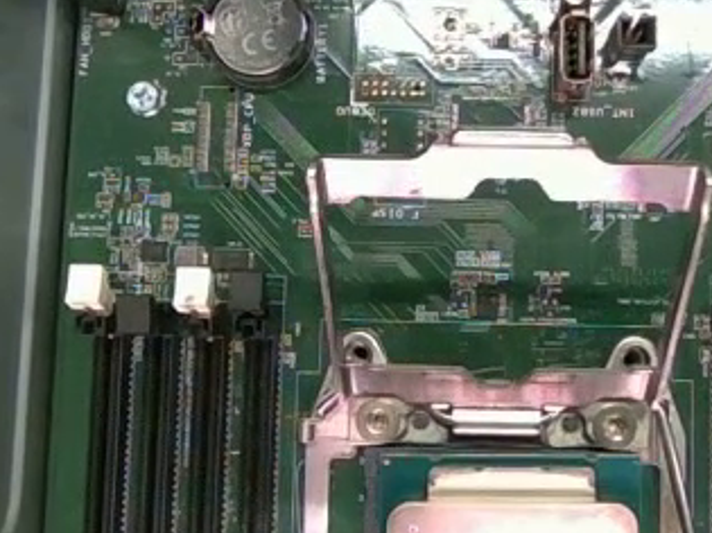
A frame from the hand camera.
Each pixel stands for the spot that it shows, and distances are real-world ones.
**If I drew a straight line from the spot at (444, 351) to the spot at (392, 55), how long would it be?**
Best guess: 63 millimetres.

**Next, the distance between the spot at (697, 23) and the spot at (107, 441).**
Straight line: 148 millimetres.

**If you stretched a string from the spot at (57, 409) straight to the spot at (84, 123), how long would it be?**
About 59 millimetres.

